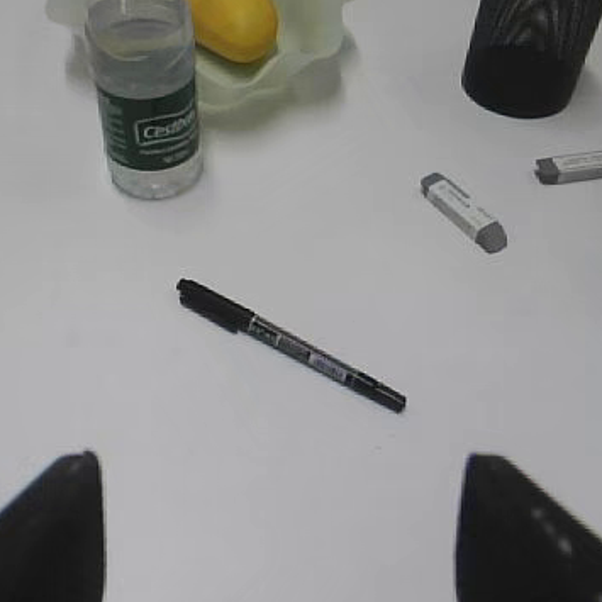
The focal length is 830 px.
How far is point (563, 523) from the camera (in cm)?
9.6
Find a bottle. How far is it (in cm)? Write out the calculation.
Location: (141, 39)
Opposite edges: (90, 58), (193, 52)
Span in the image = sqrt((193 - 90)**2 + (58 - 52)**2) = 103 px
Real span ~ 5.5 cm
Depth = focal length * real span / span in the image = 830 * 5.5 / 103 = 44.3 cm
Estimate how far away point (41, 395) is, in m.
0.422
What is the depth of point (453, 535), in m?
0.378
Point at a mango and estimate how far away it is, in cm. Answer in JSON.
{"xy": [234, 16], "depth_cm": 57.2}
